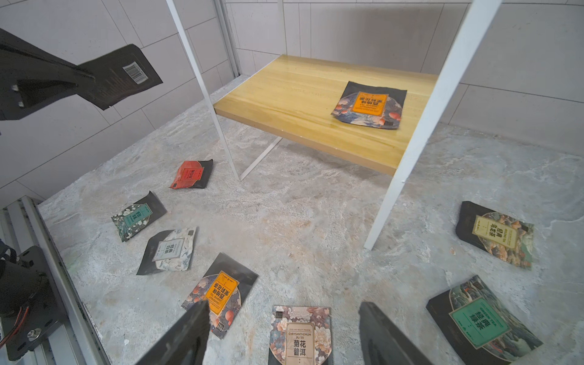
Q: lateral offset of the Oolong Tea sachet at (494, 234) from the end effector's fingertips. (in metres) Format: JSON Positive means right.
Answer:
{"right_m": 0.317}
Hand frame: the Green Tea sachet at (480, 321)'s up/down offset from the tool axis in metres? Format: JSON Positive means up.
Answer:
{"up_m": -0.152}
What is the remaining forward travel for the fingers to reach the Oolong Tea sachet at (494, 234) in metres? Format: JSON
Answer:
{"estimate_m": 0.190}
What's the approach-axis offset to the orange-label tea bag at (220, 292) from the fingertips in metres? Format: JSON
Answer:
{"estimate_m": 0.153}
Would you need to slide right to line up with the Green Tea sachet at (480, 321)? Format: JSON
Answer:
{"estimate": true}
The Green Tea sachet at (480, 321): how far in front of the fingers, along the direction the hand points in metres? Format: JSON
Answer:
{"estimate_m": 0.096}
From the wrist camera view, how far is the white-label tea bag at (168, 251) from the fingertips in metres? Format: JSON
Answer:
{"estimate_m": 0.341}
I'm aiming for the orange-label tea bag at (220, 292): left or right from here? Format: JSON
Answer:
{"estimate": "left"}
